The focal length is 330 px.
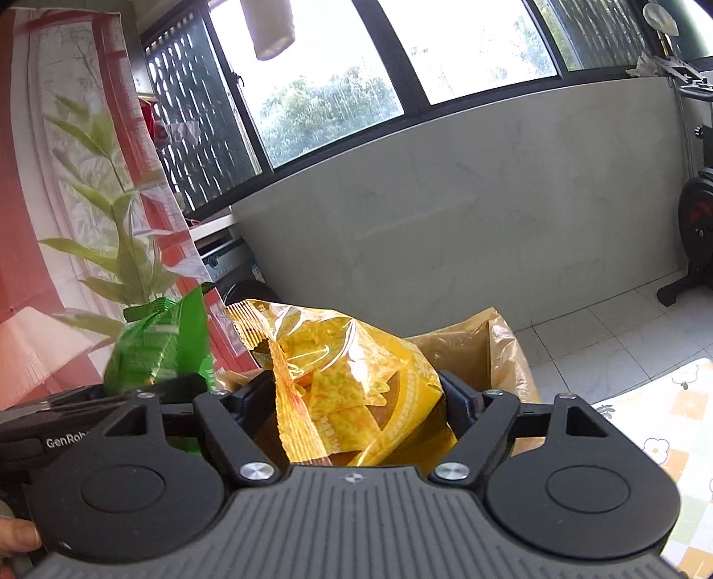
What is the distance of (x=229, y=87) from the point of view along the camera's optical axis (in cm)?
131.3

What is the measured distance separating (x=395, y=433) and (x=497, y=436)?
4.1 cm

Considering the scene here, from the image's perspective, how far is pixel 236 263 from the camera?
4.261 feet

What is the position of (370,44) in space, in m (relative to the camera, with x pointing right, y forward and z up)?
(0.072, 1.170, 1.108)

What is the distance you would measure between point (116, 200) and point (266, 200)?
85.4 cm

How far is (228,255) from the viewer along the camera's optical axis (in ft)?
4.155

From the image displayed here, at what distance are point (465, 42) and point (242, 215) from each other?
1286mm

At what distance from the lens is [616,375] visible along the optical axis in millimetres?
886

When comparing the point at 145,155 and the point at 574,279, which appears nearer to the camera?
the point at 145,155

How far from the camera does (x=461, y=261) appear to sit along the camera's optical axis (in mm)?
1323

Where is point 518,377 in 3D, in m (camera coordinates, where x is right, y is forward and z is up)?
(0.094, 0.169, -0.048)

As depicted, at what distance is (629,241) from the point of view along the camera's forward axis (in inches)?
44.43

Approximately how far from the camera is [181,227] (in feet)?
2.359

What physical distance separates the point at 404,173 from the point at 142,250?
3.217 feet

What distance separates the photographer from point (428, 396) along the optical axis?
109 millimetres

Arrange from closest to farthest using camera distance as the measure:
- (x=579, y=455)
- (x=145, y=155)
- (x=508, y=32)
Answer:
1. (x=579, y=455)
2. (x=145, y=155)
3. (x=508, y=32)

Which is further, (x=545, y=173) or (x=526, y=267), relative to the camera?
(x=526, y=267)

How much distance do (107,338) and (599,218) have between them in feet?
5.606

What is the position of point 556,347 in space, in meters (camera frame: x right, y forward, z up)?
(0.845, 1.187, -0.219)

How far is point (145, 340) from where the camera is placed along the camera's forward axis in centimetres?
14.8

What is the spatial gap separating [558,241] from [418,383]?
1.417 metres

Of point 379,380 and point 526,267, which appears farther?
point 526,267

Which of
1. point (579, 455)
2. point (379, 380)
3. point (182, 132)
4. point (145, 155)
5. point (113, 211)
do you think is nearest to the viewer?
point (579, 455)
